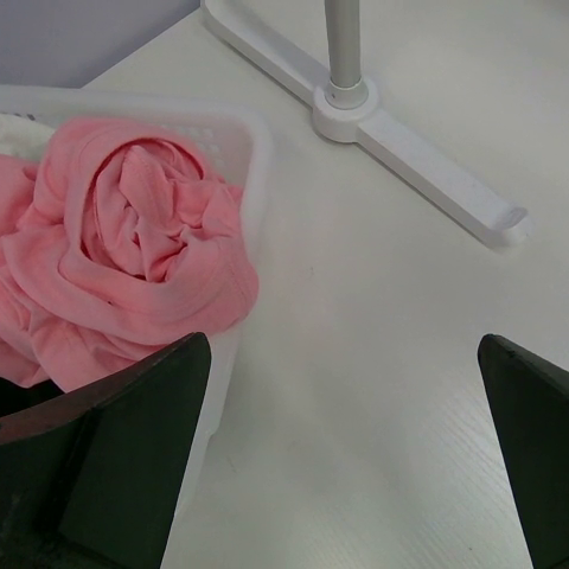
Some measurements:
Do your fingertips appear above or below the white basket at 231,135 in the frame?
below
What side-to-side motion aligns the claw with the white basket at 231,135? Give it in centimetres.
7.9 left
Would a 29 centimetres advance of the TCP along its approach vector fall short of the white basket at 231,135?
no
